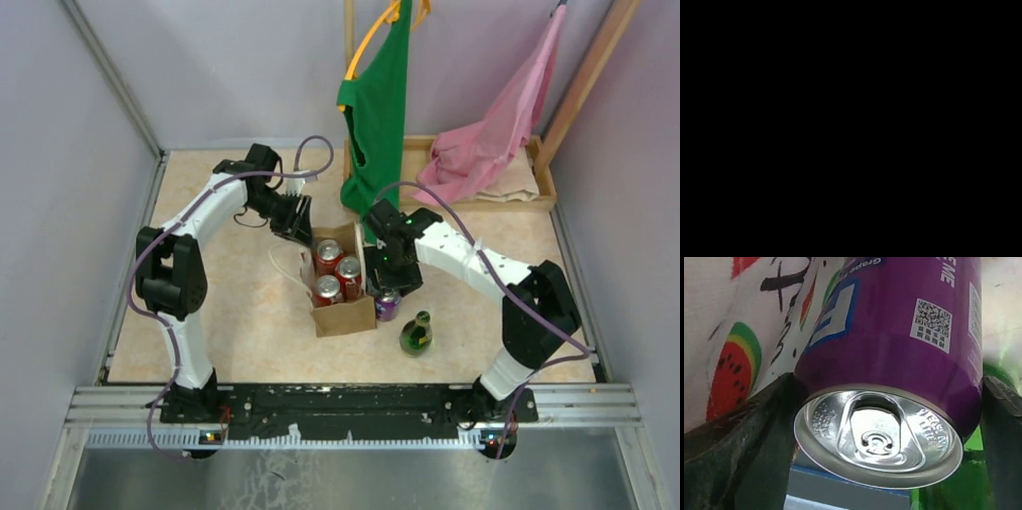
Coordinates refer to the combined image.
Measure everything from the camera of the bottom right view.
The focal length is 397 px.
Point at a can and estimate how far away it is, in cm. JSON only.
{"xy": [895, 323], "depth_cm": 11.9}
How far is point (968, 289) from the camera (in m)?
0.150
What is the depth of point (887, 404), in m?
0.114
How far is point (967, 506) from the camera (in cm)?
18.2
